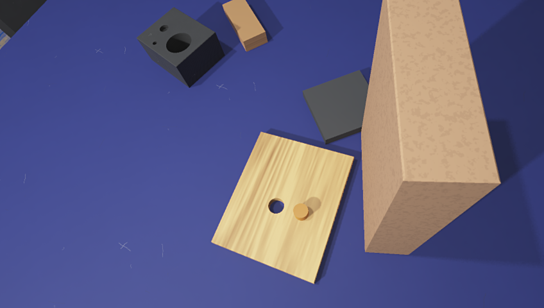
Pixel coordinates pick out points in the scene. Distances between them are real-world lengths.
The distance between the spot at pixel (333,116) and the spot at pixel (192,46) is 18.2 cm.
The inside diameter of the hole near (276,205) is 1.5 cm.
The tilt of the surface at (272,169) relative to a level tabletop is 0°.
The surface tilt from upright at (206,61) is 0°.
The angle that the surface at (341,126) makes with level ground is 0°.
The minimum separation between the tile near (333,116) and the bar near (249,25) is 9.8 cm.
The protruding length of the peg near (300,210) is 0.9 cm.
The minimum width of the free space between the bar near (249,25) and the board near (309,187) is 12.5 cm.
